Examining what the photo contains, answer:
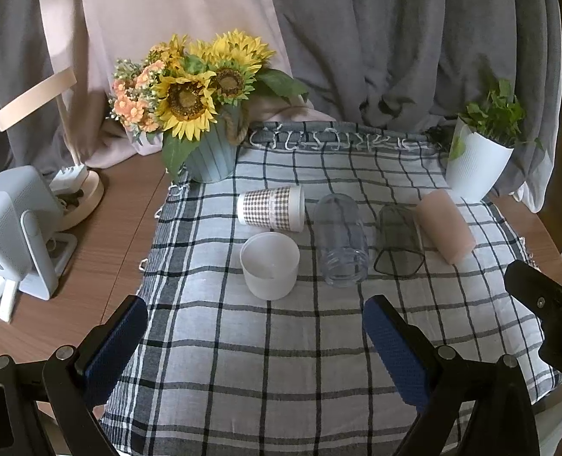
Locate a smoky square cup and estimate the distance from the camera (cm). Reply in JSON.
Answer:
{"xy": [399, 241], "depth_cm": 39.0}

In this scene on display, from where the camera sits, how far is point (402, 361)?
7.4cm

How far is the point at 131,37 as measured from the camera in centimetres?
33.5

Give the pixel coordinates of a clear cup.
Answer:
[342, 247]

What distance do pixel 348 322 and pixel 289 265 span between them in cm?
10.4

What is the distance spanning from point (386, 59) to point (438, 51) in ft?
0.385

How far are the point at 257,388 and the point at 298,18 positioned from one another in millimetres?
603

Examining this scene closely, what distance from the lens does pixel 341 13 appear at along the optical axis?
34.2cm

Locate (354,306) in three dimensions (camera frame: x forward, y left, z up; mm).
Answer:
(319, -95, -100)

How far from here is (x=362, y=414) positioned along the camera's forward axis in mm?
225

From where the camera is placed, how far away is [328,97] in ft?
1.812

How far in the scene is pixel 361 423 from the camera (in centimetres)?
21.8

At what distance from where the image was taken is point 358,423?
218mm

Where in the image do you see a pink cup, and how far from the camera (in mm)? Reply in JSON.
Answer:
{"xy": [445, 225], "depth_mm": 346}

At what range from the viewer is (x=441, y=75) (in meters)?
0.457

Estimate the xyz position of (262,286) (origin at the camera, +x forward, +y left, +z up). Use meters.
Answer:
(0.289, 0.020, -0.065)

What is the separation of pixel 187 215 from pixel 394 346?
0.400 meters

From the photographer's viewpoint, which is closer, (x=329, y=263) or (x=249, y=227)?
(x=329, y=263)

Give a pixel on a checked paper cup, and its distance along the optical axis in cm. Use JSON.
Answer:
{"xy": [271, 208], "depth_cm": 36.5}

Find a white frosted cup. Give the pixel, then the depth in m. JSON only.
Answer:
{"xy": [270, 265], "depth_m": 0.303}

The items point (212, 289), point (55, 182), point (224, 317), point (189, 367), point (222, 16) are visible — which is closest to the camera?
point (189, 367)

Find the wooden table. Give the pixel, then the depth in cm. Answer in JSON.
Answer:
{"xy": [95, 274], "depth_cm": 34.0}

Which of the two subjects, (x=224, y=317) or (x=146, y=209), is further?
(x=146, y=209)
